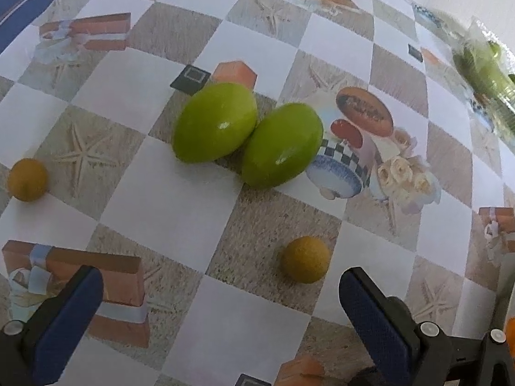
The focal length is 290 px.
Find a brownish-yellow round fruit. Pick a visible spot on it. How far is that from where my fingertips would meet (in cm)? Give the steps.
Where the fingertips would meet: at (218, 258), depth ≈ 13.1 cm
Brownish-yellow round fruit: at (306, 258), depth ≈ 13.6 cm
Ahead = object depth - fingertip depth = 13.6 - 13.1 = 0.5 cm
Right of the fingertips ≈ 4.4 cm
Down from the fingertips ≈ 0.3 cm
Total distance = √(ahead² + right² + down²) = √(0.5² + 4.4² + 0.3²) = 4.4 cm
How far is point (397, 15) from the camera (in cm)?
26.0
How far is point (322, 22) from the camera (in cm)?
22.7
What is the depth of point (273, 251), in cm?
15.6
